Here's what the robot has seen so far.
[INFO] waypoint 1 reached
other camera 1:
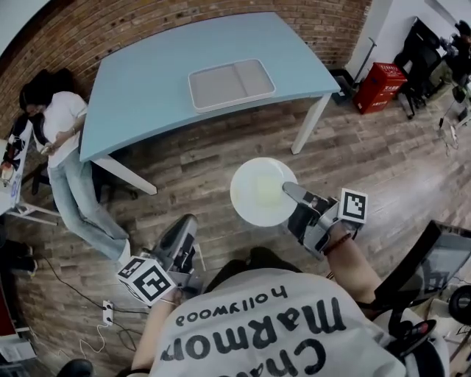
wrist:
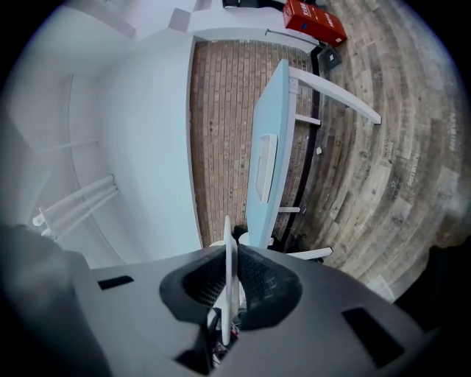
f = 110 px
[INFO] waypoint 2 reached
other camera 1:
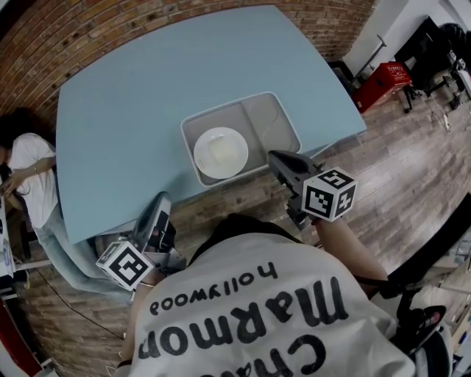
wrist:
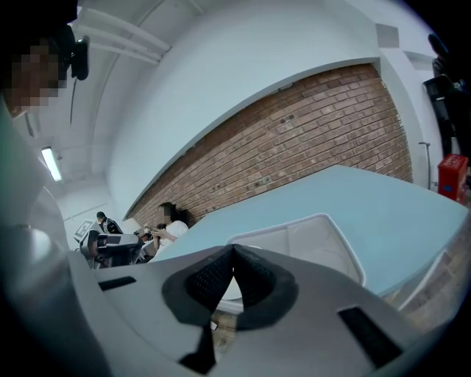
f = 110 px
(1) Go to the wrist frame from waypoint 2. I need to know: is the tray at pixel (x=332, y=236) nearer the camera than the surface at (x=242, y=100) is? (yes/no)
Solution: Yes
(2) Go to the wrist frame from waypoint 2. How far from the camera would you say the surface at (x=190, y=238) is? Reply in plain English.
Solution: Roughly 0.645 m.
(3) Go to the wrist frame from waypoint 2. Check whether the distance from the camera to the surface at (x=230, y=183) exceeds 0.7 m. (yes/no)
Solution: Yes
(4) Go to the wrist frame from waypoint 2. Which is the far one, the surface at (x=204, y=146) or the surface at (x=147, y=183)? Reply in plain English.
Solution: I think the surface at (x=147, y=183).
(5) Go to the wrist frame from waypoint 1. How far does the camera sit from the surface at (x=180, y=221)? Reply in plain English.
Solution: Around 1.488 m.
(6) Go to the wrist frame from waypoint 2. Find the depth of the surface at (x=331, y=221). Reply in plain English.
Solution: Close to 0.214 m.
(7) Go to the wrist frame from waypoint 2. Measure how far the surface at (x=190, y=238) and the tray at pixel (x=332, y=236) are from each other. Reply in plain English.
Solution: Roughly 0.703 m.
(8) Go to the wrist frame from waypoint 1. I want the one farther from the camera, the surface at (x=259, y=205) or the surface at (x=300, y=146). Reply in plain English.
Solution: the surface at (x=300, y=146)
